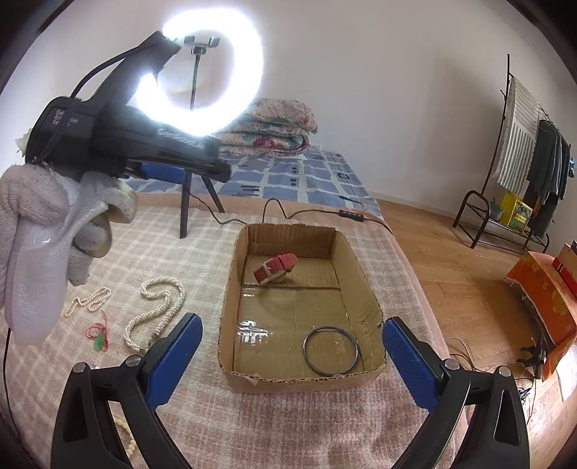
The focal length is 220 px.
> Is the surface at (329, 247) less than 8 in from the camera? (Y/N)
N
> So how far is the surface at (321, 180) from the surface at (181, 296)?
approx. 29.3 in
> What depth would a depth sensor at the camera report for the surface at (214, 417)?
approx. 6.9 in
